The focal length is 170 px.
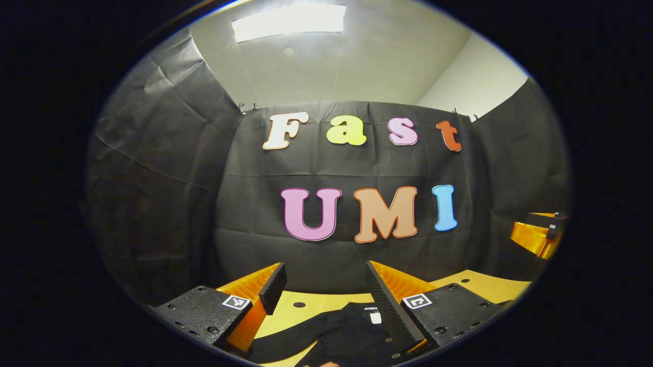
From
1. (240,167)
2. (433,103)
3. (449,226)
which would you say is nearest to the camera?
(449,226)

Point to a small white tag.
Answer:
[375, 317]

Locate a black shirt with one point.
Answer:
(351,331)

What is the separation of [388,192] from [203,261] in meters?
1.05

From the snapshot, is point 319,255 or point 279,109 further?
point 279,109

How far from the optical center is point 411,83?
1564 millimetres

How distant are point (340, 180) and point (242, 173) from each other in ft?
1.90

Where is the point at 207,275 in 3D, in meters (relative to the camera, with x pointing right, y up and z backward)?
(-0.635, -0.545, -0.549)

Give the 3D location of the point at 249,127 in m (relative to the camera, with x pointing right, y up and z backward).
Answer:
(-0.554, 0.470, -0.998)

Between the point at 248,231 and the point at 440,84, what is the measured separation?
8.773ft

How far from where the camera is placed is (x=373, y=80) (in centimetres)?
164.7

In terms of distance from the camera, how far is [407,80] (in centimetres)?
152.7

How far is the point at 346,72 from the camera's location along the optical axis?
61.69 inches

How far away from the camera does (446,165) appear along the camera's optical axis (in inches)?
28.12

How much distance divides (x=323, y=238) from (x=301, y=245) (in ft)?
0.36

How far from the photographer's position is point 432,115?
80.9 cm

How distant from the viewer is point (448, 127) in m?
0.74

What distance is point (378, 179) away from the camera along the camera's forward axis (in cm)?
77.4

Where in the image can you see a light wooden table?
(479, 285)

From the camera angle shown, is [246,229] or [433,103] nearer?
[246,229]
